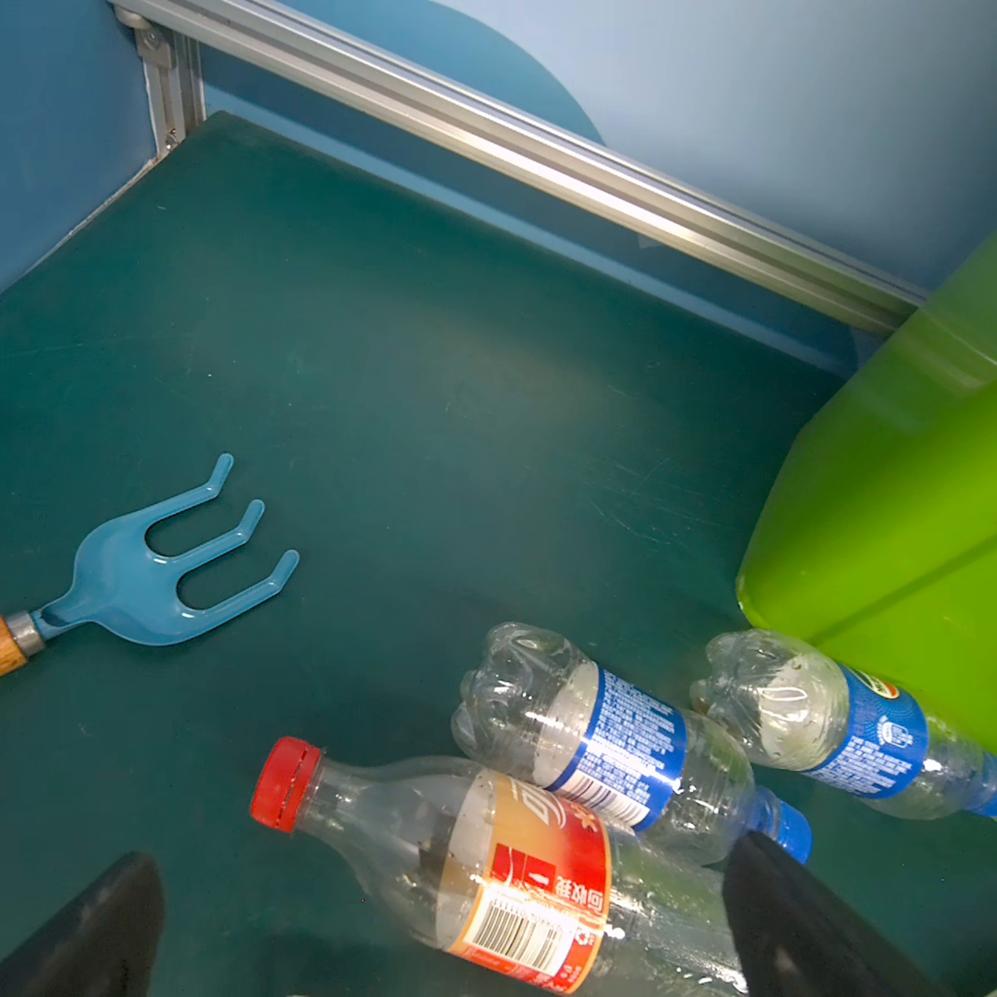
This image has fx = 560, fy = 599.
How far ahead of the fingertips is the blue hand fork, measured along the gripper's pointing direction?
15.5 cm.
How close are the fingertips to the red cap, distance-wise?
12.3 cm.
Looking at the image, how far left or right of the fingertips is the blue hand fork?
Left by 13.9 cm.
